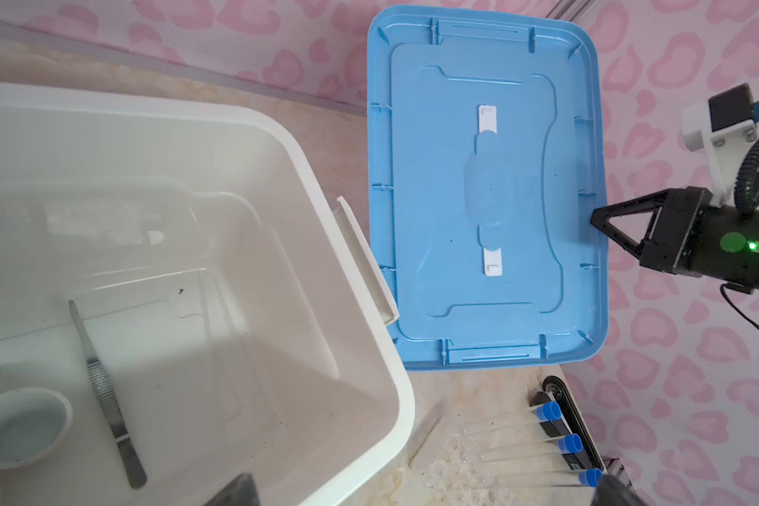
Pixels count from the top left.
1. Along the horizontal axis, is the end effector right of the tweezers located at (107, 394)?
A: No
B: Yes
B
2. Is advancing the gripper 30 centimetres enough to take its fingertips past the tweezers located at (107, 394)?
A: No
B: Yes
B
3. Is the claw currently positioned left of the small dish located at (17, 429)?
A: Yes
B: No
B
